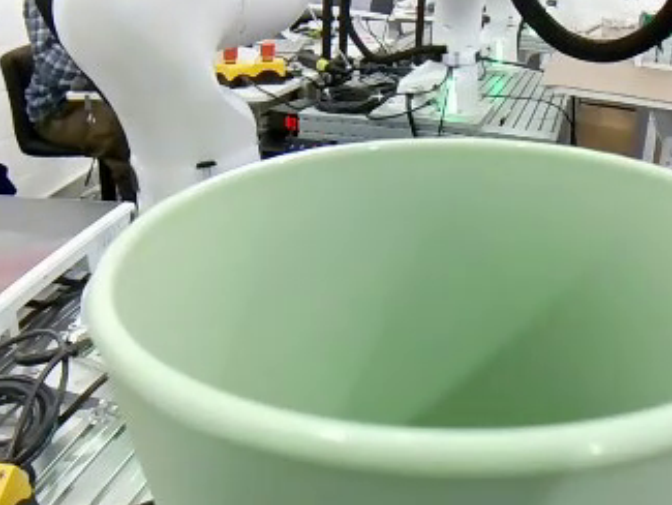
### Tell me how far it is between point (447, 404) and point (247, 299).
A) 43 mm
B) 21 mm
A

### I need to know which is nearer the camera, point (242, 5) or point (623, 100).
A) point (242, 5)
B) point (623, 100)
A

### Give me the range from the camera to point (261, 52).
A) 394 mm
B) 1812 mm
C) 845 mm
B

